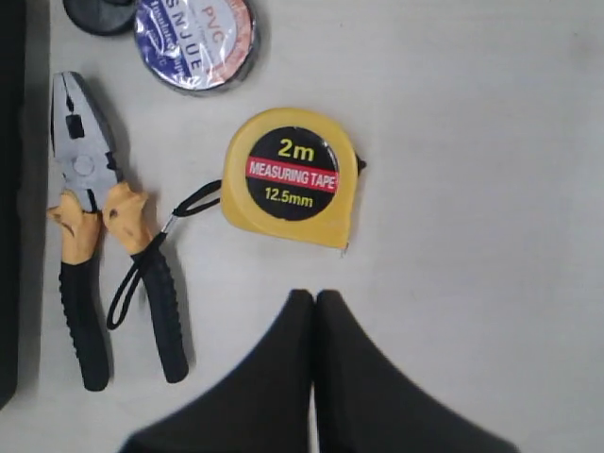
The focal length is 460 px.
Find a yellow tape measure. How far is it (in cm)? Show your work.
Position in the image: (293, 167)
Opposite edges: (227, 160), (356, 187)
Apparent size = √((356 - 227)² + (187 - 160)²) = 132 px
Real size ≈ 5.6 cm
Depth = focal length × real size / apparent size = 460 × 5.6 / 132 = 19.5 cm
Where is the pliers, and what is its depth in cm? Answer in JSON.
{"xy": [97, 195], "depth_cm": 21.2}
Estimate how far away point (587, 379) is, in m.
0.224
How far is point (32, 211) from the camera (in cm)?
23.0
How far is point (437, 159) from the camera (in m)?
0.214
